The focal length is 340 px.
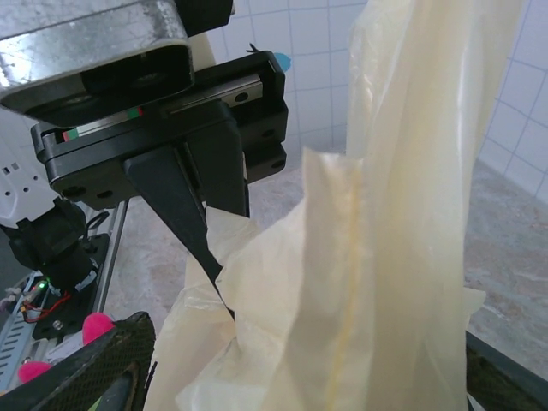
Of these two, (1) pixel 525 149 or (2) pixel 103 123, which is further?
(1) pixel 525 149

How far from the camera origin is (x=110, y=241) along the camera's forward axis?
593 millimetres

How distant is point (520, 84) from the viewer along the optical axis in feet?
1.91

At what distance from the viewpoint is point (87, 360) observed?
0.07m

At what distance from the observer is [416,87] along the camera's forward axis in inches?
3.23

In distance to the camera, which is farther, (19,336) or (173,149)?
(19,336)

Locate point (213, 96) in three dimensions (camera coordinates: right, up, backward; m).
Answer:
(-0.026, 0.045, -0.138)

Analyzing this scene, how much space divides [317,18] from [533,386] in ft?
2.45

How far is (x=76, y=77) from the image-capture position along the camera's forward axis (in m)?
0.07

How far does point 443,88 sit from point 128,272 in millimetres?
543

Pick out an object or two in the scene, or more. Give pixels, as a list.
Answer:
- bag (385, 257)

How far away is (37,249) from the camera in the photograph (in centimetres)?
42.4

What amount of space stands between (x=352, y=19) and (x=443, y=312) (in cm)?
75.2

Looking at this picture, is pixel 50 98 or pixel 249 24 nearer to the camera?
pixel 50 98

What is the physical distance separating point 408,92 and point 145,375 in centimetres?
10.1

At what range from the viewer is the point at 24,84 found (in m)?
0.07

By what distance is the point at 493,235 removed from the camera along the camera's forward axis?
0.51 metres

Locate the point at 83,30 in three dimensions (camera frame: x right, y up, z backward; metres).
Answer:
(-0.039, 0.035, -0.066)
